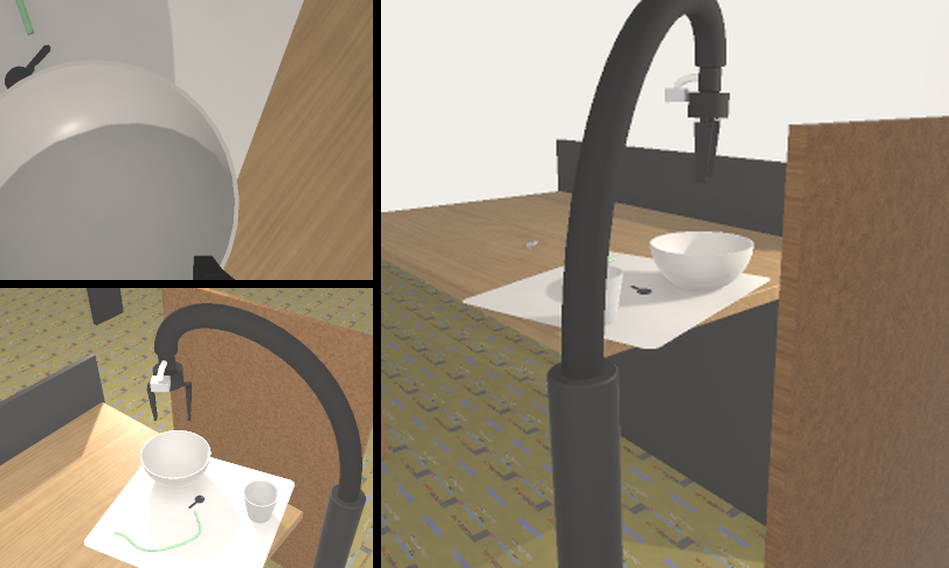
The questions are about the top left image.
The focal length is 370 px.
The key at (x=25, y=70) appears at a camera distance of 307 mm.
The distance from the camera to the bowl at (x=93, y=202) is 322 mm.
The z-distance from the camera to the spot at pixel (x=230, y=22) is 346 mm.
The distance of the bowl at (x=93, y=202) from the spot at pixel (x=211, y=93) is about 143 mm.
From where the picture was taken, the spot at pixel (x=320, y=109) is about 365 mm away.
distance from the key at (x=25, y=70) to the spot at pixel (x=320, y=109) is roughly 267 mm
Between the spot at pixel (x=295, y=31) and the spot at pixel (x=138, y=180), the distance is 193 mm.
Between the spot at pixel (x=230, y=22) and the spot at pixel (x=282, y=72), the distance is 64 mm.
